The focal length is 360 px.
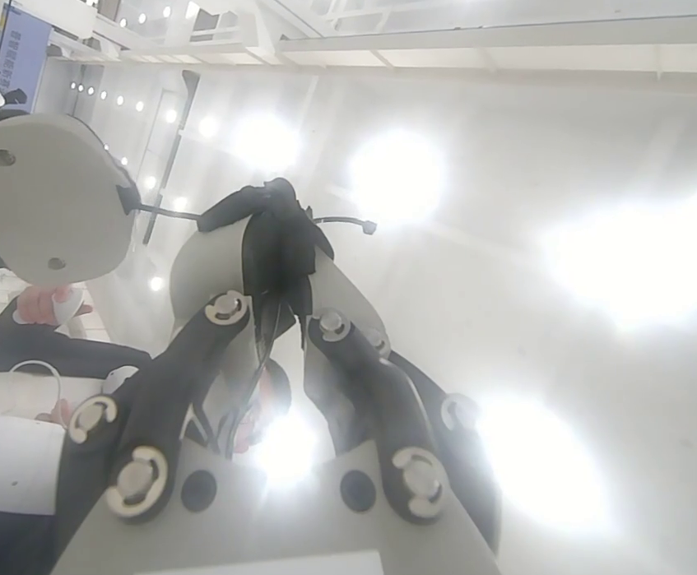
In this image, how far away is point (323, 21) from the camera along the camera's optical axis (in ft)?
16.08

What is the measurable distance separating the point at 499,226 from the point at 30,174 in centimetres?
534.4

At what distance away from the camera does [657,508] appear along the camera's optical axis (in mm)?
4948

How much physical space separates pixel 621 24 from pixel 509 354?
3859 millimetres

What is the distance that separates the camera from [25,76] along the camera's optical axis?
161.32 inches

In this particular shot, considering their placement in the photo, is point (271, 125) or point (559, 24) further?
point (271, 125)

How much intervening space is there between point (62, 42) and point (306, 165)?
14.357ft

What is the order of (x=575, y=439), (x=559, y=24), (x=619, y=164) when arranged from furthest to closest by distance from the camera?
1. (x=575, y=439)
2. (x=619, y=164)
3. (x=559, y=24)

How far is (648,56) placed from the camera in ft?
13.30

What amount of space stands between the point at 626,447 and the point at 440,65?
4.99 m

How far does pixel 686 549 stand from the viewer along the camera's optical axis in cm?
482.2

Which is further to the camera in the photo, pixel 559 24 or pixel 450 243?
pixel 450 243

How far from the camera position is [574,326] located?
16.396ft

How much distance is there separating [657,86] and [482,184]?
1931mm

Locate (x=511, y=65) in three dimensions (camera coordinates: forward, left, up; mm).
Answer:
(4501, -1944, 2767)

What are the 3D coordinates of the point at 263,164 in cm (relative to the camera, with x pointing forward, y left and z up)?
(562.5, 142.6, 207.0)

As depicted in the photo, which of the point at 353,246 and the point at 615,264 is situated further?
the point at 353,246

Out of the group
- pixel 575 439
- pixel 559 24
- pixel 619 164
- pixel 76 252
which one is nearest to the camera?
pixel 76 252

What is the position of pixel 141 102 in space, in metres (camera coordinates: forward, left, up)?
(5.749, 3.819, 3.427)

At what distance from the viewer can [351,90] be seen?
5215 mm

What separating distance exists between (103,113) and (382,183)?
5.23m

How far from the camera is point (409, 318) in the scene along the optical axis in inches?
223.27

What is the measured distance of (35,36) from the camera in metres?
3.93
